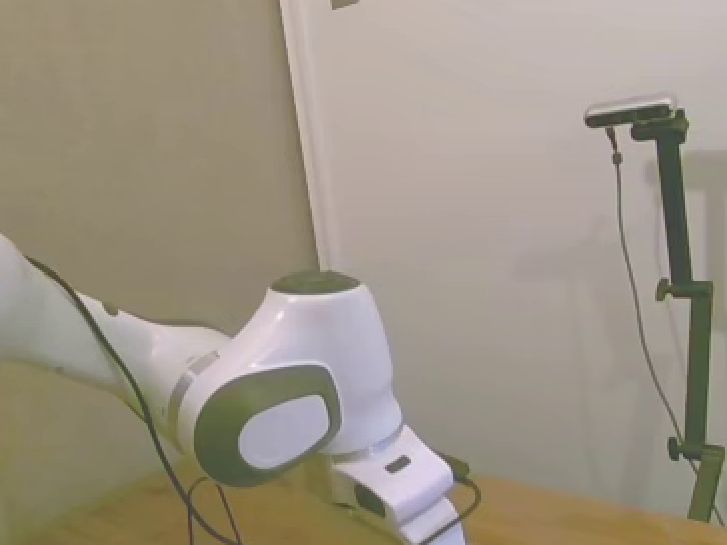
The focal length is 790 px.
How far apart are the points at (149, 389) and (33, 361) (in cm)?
8.6
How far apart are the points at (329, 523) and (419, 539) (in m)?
0.143
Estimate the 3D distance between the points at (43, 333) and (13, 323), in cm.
8.3
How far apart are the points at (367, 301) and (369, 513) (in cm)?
16.7
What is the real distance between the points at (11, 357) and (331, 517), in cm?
30.5
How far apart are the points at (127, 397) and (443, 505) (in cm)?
26.2
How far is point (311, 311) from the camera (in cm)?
56.4
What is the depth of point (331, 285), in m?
0.576
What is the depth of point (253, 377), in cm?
53.9
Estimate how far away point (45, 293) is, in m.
0.534
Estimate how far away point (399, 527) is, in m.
0.593
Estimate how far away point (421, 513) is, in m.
0.599
